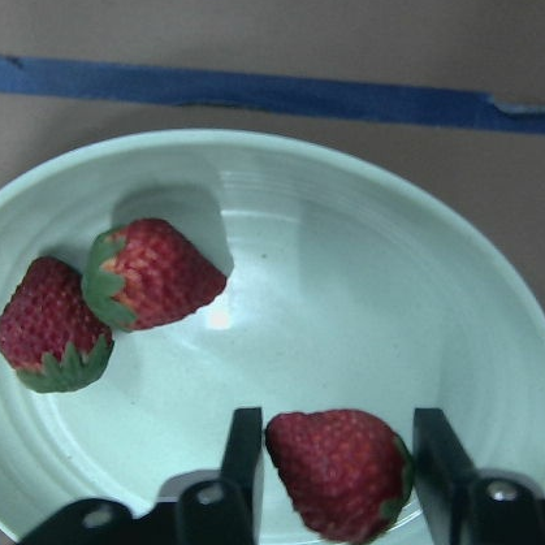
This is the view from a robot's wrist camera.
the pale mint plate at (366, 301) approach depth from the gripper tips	2.6 cm.
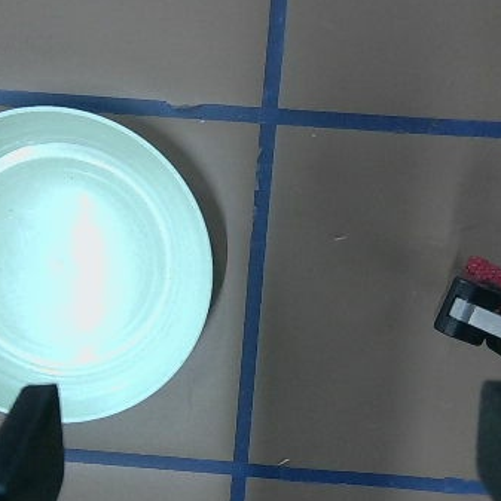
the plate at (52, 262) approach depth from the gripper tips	27.7 cm.
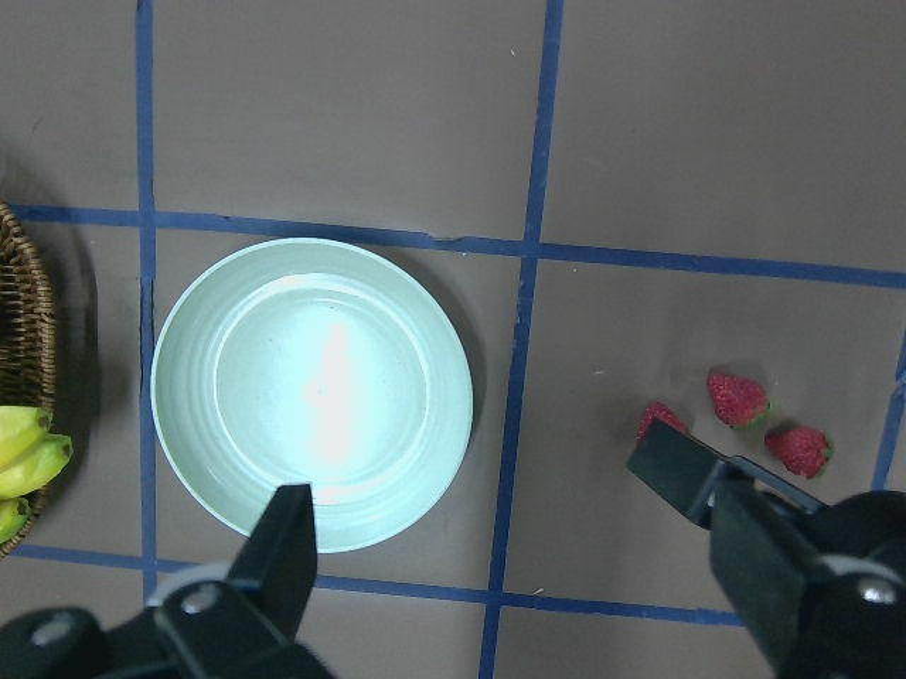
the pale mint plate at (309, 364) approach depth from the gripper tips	25.3 cm.
